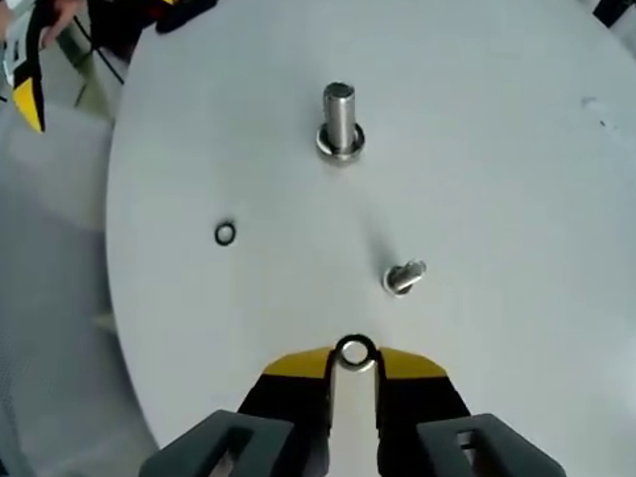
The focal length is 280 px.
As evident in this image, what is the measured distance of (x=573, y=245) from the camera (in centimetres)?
16.7

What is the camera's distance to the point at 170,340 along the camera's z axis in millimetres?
183

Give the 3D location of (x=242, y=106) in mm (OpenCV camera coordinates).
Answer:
(-72, -121, 233)

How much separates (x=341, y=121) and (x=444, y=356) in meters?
0.166

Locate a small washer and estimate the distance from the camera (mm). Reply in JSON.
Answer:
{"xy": [359, 351], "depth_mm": 131}

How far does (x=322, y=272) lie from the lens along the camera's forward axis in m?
0.185

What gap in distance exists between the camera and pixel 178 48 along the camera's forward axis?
28.3cm

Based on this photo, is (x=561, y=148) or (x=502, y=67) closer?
(x=561, y=148)

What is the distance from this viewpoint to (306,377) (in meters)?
0.082

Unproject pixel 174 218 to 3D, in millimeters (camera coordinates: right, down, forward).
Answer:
(-118, -16, 209)

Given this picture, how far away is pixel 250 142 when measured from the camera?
0.720 ft

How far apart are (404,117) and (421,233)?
10.2cm

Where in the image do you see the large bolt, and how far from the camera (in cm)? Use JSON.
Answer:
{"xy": [341, 124], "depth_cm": 16.5}

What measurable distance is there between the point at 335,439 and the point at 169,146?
0.912ft

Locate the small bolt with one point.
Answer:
(403,277)

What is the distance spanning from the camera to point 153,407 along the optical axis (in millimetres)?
169

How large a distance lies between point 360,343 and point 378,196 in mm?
107

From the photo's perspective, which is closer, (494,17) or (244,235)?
(244,235)

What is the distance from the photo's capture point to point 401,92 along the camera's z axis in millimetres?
220

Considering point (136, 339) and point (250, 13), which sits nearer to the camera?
point (136, 339)
